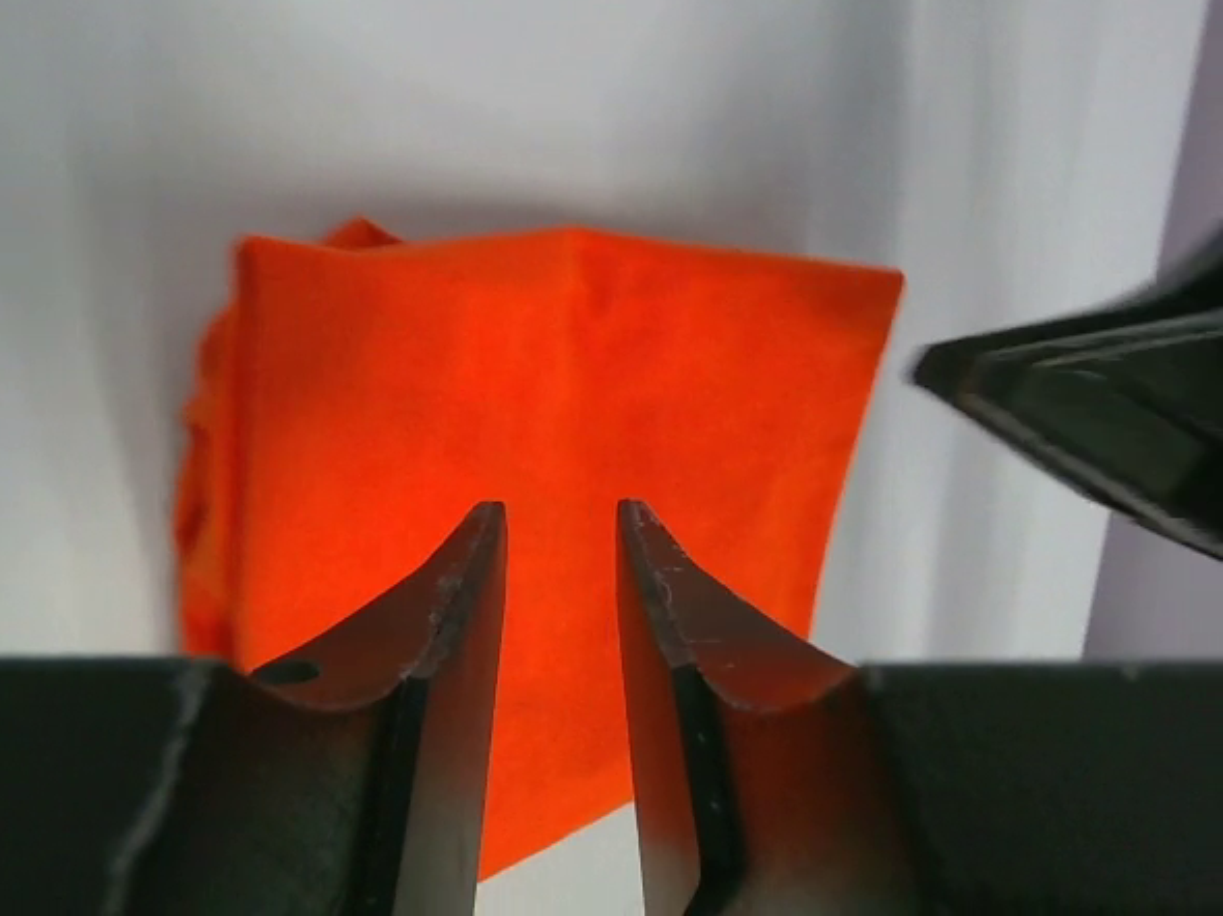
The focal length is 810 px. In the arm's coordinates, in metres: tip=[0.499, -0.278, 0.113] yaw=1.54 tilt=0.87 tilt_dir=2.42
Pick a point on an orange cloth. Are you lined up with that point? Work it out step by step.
Orange cloth: pixel (562, 371)
Where the gripper would land if it went straight down: (375, 420)
Gap right in the image ≈ 0.060 m
Gap up in the image ≈ 0.005 m
Image right, in the arm's axes = (cos(yaw), sin(yaw)) = (cos(1.54), sin(1.54)) = (0.031, 1.000)
Image up, in the arm's axes = (-sin(yaw), cos(yaw)) = (-1.000, 0.031)
Move = gap right * image right + gap up * image up = 0.060 * (0.031, 1.000) + 0.005 * (-1.000, 0.031) = (-0.003, 0.060) m
Goal = tip + move = (0.499, -0.278) + (-0.003, 0.060) = (0.496, -0.218) m
Distance to move = sqrt((-0.003)^2 + 0.060^2) = 0.060 m
Lined up (within 0.02 m)? 0.060 >= 0.02, so no
